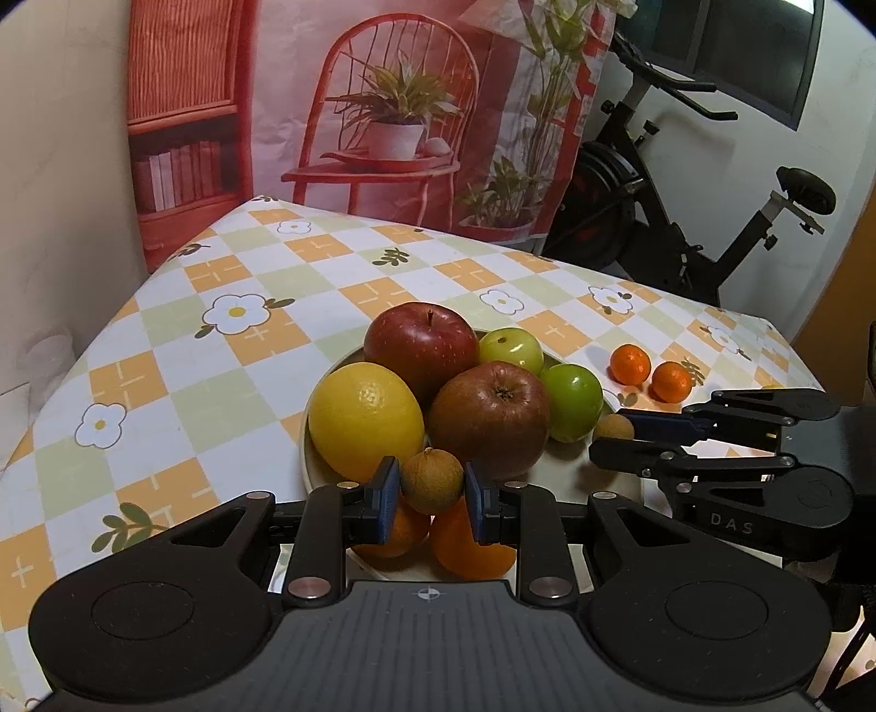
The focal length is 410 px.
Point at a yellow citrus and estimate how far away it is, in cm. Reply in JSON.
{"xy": [364, 419], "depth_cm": 18.0}
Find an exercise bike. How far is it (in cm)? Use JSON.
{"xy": [670, 245], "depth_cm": 99.5}
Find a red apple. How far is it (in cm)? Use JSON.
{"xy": [420, 351], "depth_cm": 21.8}
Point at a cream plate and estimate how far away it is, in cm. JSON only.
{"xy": [305, 444], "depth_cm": 19.3}
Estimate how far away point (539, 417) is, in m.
0.20
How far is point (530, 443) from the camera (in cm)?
19.5
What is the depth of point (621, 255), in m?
1.31
